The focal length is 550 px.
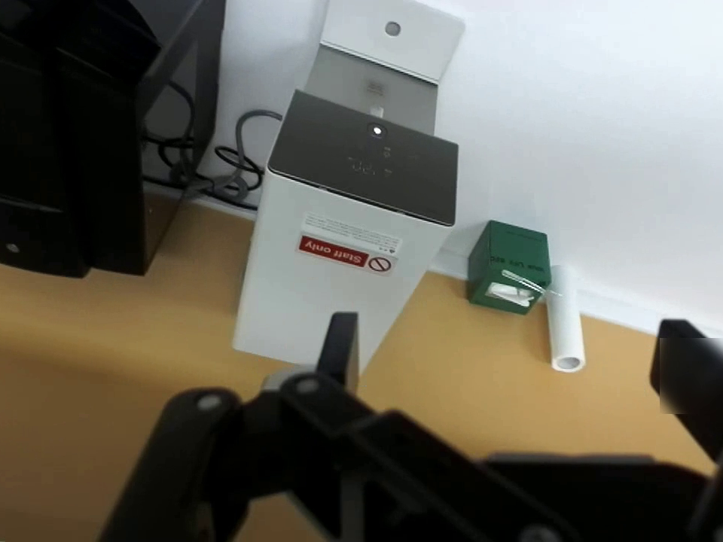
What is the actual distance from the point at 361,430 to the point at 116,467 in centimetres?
74.9

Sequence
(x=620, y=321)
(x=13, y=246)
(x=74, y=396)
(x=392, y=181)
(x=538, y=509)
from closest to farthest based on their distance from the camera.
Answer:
(x=538, y=509) → (x=392, y=181) → (x=13, y=246) → (x=74, y=396) → (x=620, y=321)

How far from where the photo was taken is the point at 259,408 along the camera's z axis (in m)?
0.117

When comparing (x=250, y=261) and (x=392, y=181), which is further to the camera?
(x=250, y=261)

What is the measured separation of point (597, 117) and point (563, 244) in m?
0.291

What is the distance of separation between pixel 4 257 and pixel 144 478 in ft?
2.373

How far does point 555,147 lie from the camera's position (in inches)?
34.49

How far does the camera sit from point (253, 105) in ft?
2.969

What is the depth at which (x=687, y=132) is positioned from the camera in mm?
819

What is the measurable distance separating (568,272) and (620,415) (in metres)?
0.292

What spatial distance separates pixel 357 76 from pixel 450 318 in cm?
47.9

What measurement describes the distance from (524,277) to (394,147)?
50.7cm

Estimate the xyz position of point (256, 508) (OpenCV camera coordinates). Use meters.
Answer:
(-0.140, 0.319, 0.754)

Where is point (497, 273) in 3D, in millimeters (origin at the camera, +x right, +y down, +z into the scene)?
(242, 5, 968)

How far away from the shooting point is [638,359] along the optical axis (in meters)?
1.108

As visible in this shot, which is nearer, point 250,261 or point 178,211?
point 250,261

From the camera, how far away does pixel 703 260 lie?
1.035 metres

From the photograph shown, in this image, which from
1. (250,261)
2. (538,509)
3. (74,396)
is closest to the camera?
(538,509)

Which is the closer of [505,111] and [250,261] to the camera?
[250,261]

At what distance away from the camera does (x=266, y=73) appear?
854 millimetres

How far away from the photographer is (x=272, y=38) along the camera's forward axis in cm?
80.8

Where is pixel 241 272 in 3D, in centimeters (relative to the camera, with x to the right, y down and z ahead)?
(-20.2, 0.3, 95.5)

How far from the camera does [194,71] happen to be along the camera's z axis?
719mm
